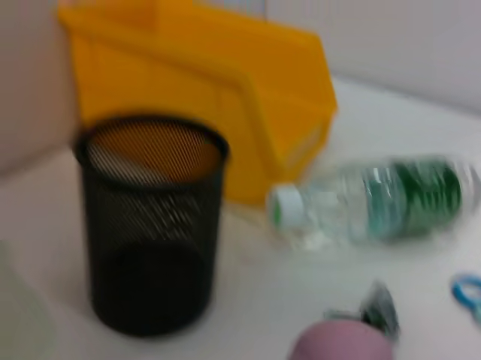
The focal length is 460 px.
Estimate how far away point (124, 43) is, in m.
0.361
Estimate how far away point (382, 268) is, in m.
0.346
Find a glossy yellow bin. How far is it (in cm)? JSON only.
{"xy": [224, 90], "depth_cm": 33.5}
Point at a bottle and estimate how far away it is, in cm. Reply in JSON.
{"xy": [389, 200], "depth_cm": 34.1}
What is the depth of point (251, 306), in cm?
29.8
